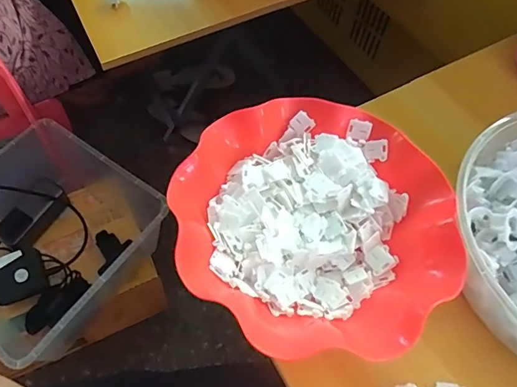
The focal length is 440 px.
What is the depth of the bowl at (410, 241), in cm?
38.3
